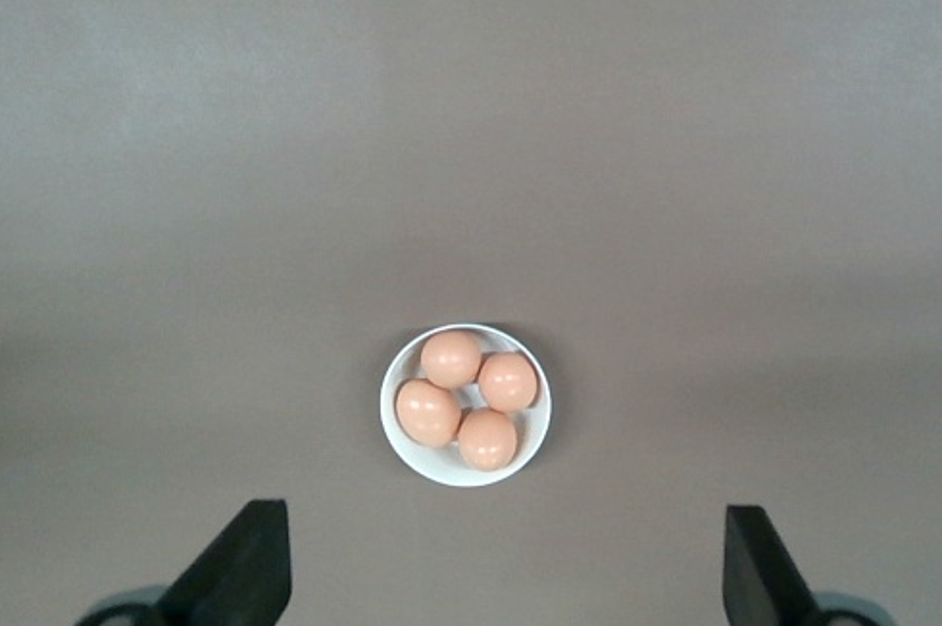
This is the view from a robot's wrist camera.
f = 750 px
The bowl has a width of 5 inches.
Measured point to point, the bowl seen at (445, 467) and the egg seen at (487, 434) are 2 inches apart.
